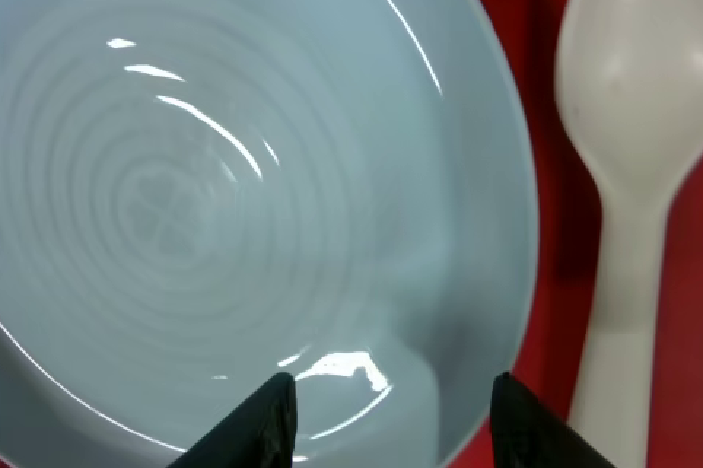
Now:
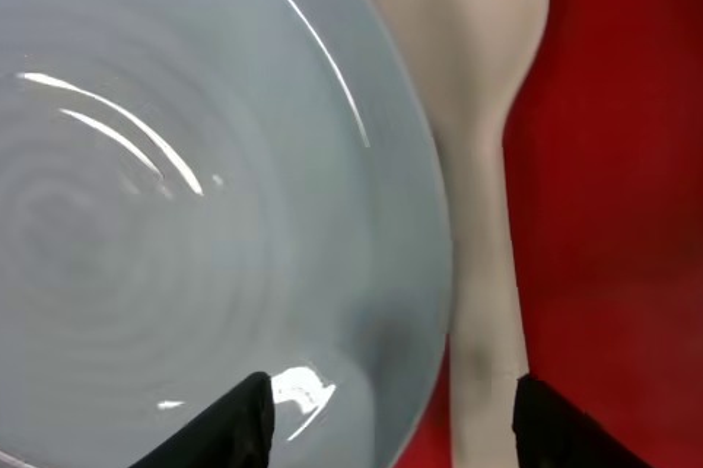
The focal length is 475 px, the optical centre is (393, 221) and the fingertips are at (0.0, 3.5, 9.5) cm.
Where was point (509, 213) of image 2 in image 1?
[661, 281]
